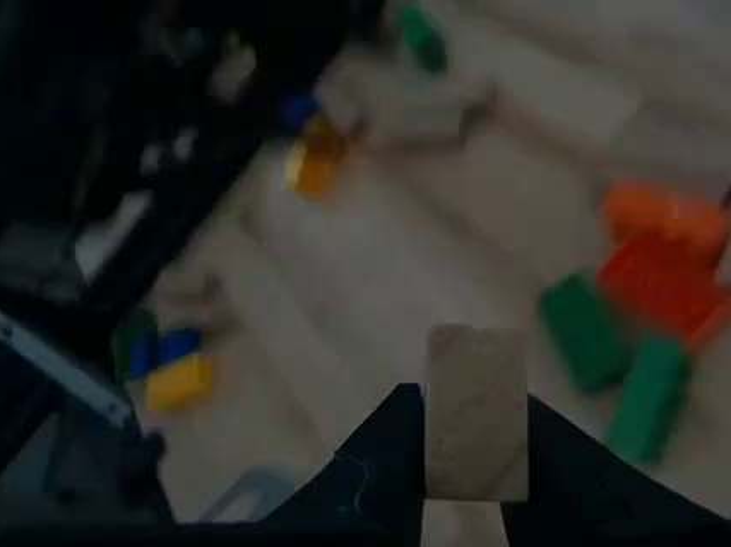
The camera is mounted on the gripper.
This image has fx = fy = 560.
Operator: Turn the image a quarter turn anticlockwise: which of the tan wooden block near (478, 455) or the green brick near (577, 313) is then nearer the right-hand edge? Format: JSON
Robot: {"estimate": "the tan wooden block"}
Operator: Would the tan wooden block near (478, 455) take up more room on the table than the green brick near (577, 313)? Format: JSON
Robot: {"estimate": "no"}
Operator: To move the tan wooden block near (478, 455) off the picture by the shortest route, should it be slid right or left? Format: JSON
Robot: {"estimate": "right"}
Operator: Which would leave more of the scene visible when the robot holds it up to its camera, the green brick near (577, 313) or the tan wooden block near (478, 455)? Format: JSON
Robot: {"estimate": "the tan wooden block"}
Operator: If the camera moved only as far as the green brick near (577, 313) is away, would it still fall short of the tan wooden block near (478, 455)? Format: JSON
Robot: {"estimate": "no"}
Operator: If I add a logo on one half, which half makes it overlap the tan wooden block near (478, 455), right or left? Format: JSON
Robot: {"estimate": "right"}
